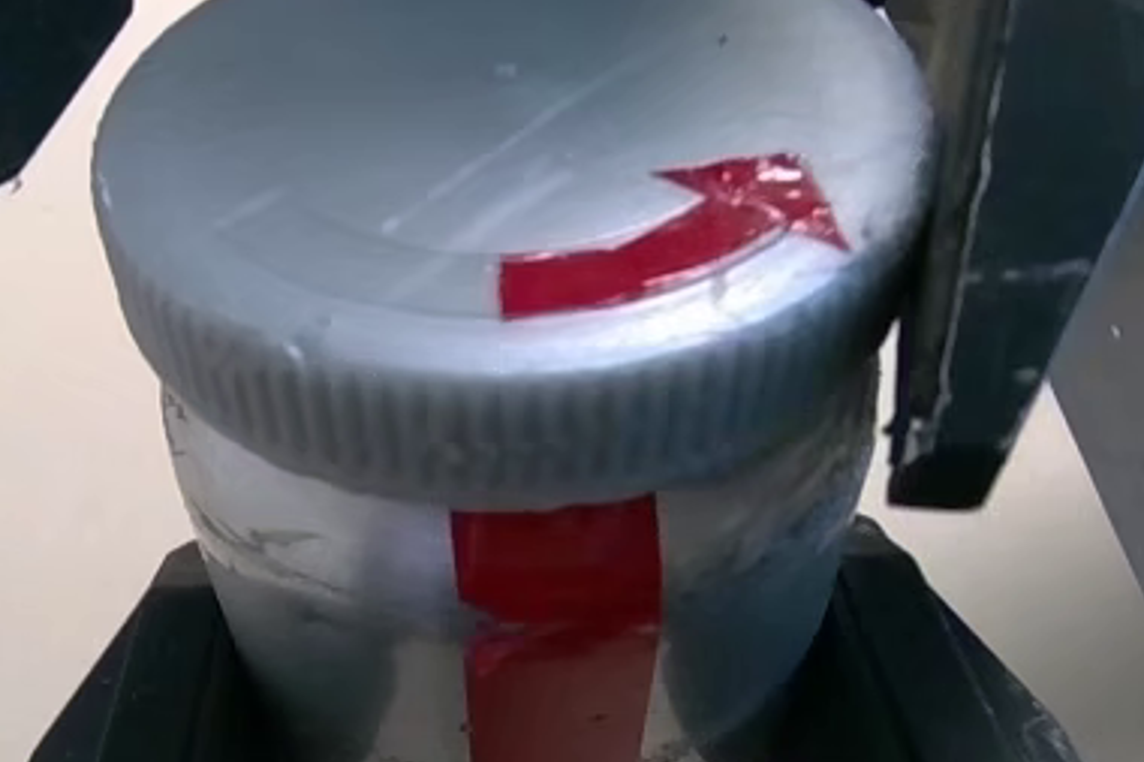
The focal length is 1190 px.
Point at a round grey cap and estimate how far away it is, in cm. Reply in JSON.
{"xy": [498, 212], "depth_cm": 7.5}
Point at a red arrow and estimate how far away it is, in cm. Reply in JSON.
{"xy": [766, 197], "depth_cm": 7.5}
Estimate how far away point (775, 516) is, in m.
0.083
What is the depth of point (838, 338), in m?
0.072
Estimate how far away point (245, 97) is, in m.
0.086
